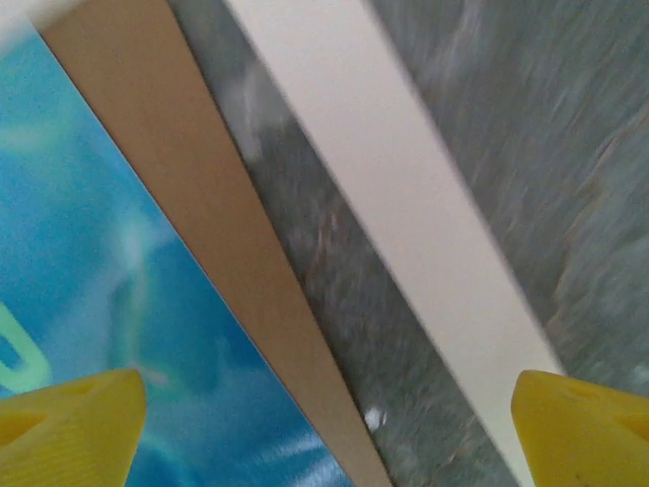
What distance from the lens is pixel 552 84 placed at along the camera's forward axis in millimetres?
91

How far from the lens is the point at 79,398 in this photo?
0.07 metres

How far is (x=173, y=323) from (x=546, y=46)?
0.359 ft

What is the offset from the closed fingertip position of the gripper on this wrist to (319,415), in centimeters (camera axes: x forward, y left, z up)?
(1.1, 0.3, -1.1)

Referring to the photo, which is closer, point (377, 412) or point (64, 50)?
point (64, 50)

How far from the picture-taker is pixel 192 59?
8.6cm

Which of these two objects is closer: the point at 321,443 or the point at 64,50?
the point at 64,50

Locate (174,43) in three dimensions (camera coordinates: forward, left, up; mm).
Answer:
(86, 33, 43)

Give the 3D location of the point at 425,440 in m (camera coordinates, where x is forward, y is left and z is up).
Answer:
(0.108, -0.027, -0.055)

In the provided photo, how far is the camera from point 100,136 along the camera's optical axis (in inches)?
3.48

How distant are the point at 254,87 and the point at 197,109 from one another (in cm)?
1.4

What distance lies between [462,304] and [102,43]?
103mm

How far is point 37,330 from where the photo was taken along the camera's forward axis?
9.7 cm

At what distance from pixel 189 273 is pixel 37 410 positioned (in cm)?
3.9

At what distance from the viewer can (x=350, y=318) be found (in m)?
0.10

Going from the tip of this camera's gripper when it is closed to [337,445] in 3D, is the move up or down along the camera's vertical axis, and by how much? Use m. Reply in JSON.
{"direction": "down", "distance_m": 0.020}

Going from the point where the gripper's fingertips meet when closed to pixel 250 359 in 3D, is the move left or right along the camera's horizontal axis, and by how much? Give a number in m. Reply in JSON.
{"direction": "left", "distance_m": 0.020}

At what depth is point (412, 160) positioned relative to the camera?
3.66 inches

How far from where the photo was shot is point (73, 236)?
0.09m

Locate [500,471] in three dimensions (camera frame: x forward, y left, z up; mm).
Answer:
(111, -49, -65)

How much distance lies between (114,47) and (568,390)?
4.70 inches

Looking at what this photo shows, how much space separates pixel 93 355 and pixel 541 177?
0.12 meters

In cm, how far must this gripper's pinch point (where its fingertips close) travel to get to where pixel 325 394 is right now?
1.1

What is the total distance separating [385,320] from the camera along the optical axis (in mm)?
101
